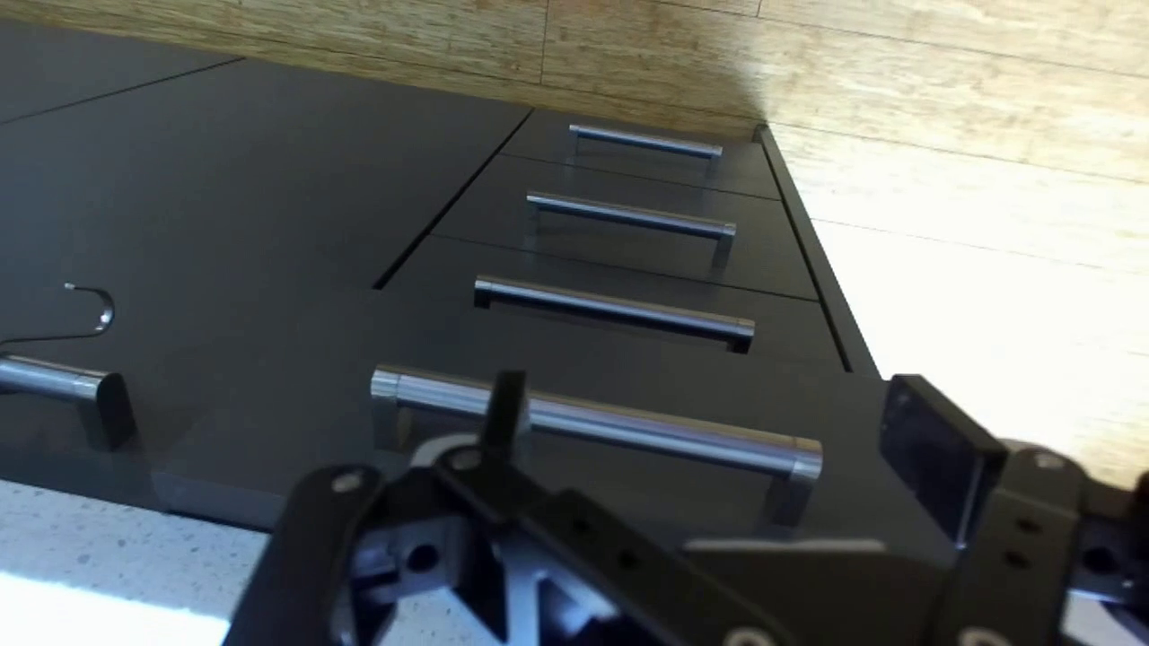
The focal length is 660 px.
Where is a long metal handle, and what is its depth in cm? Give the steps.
Position in the image: (704, 324)
Edges: (474, 288), (752, 337)
Span in the image = sqrt((752 - 474)^2 + (337 - 288)^2) = 282 px
Real span ≈ 17.2 cm
Distance = focal length * real span / span in the image = 660 * 17.2 / 282 = 40.3 cm
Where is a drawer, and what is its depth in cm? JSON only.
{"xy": [715, 239], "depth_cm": 55.1}
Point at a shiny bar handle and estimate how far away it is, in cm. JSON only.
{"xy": [90, 388], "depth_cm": 27.5}
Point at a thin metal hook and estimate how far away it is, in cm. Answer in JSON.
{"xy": [69, 285], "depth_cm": 39.9}
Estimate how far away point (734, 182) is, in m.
0.76
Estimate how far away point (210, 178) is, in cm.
57.1
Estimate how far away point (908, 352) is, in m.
1.17
